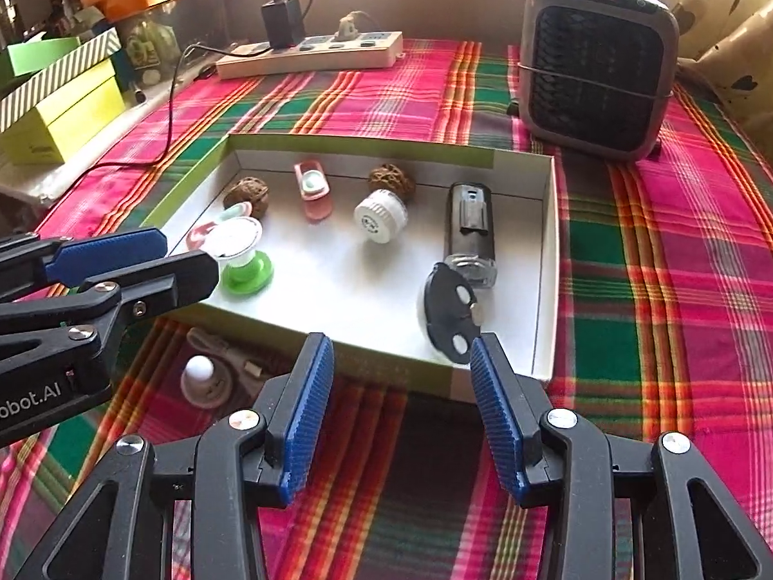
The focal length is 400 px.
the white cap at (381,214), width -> approx. 2.7 cm
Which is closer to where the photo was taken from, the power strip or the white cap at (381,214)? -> the white cap
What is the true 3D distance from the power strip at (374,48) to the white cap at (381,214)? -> approx. 29.6 cm
